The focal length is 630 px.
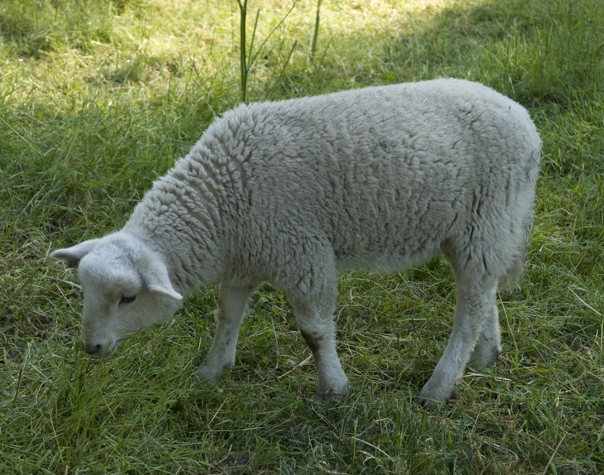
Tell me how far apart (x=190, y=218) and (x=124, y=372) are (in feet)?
2.48

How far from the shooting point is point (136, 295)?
2717 millimetres

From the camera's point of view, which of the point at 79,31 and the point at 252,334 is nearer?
the point at 252,334

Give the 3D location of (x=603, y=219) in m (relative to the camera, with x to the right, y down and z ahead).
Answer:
(1.94, -0.12, 4.06)

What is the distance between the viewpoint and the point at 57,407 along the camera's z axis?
259 centimetres

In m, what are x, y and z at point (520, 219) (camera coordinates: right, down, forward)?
(1.09, -0.09, 3.13)

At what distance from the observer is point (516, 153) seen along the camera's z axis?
3.00 meters

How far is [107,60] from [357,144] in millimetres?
3536

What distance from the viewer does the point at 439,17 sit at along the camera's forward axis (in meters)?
6.64

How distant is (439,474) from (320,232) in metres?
1.13

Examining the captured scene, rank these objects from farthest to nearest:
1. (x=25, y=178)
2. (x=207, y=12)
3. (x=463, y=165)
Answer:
(x=207, y=12) → (x=25, y=178) → (x=463, y=165)

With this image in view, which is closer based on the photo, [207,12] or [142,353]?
[142,353]

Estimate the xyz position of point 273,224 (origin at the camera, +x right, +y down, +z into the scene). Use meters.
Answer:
(-0.13, -0.06, 2.80)

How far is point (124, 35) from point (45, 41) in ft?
2.31

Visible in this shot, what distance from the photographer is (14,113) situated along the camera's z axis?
15.1ft

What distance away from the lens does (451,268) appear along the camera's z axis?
3834mm

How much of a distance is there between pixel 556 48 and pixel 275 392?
150 inches

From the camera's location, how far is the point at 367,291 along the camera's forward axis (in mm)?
3814

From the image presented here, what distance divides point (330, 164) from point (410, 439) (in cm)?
124

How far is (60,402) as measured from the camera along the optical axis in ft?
8.52

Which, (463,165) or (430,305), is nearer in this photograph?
(463,165)

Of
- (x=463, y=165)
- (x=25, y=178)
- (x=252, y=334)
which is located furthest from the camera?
(x=25, y=178)

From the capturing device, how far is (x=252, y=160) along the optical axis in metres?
2.84
